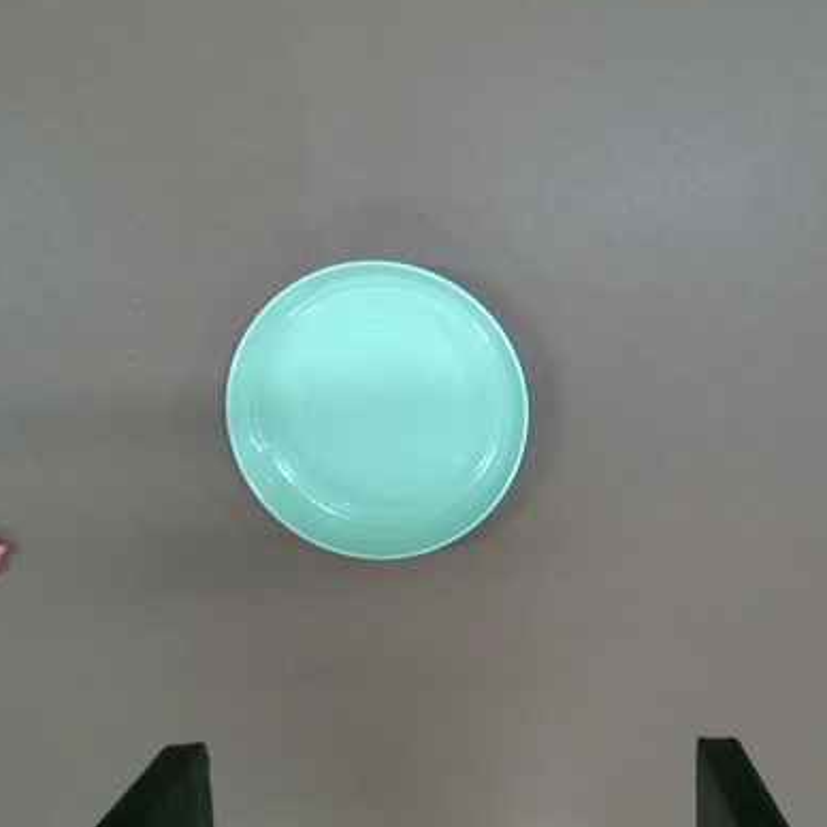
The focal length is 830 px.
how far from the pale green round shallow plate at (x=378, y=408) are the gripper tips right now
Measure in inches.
around 16.3 in

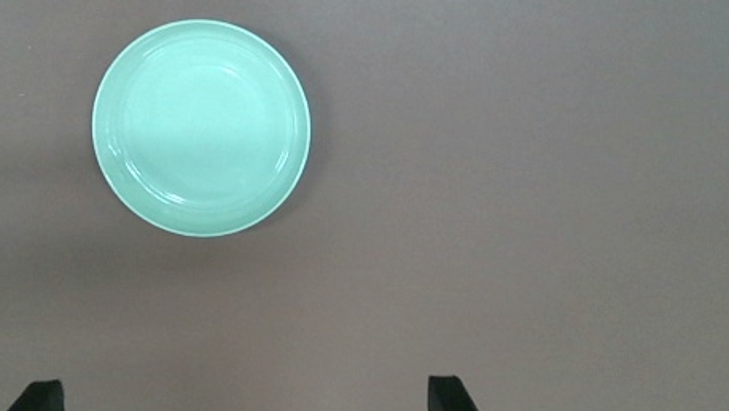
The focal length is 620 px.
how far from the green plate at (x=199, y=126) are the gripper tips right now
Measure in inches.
around 17.0 in

